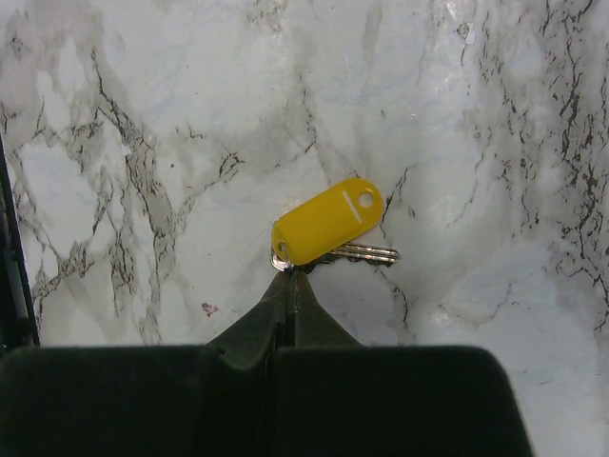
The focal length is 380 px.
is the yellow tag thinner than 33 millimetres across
Yes
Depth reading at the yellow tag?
About 147 millimetres
